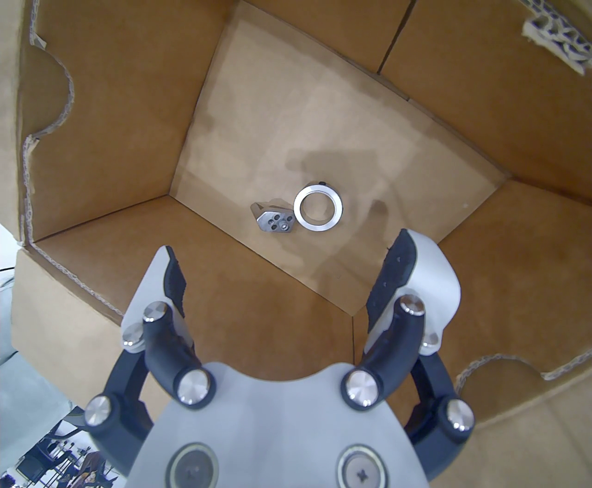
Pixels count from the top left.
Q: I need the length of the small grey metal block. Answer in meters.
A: 0.045
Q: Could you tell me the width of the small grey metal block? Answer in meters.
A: 0.029
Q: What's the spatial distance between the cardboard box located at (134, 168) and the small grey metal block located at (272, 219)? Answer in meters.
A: 0.143
